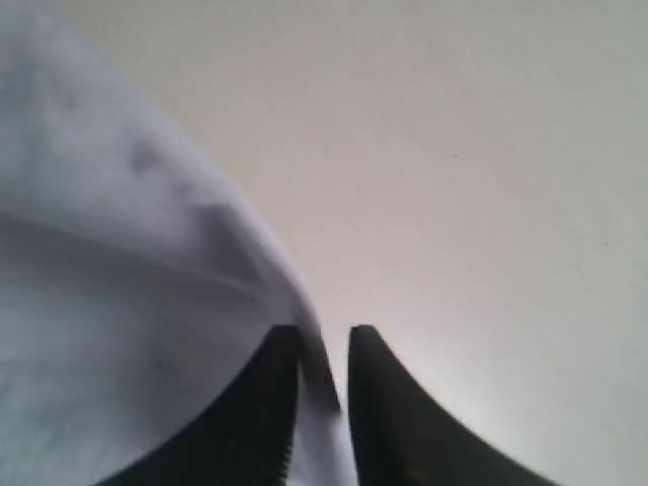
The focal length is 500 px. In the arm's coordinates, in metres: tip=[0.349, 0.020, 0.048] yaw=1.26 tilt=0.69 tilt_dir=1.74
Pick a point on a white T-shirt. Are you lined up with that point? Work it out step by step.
White T-shirt: pixel (111, 303)
Going straight down, the gripper lands at: (194, 299)
Offset right in the picture ≈ -0.028 m
Offset up in the picture ≈ 0.002 m
Picture right, in the arm's axes = (cos(yaw), sin(yaw)) = (cos(1.26), sin(1.26)) = (0.306, 0.952)
Picture up, in the arm's axes = (-sin(yaw), cos(yaw)) = (-0.952, 0.306)
Move = offset right * picture right + offset up * picture up = -0.028 * (0.306, 0.952) + 0.002 * (-0.952, 0.306) = (-0.010, -0.026) m
Target = tip + move = (0.349, 0.020) + (-0.010, -0.026) = (0.339, -0.006) m
Length of the move = sqrt((-0.010)^2 + (-0.026)^2) = 0.028 m
Lined up (within 0.02 m)? 0.028 >= 0.02, so no
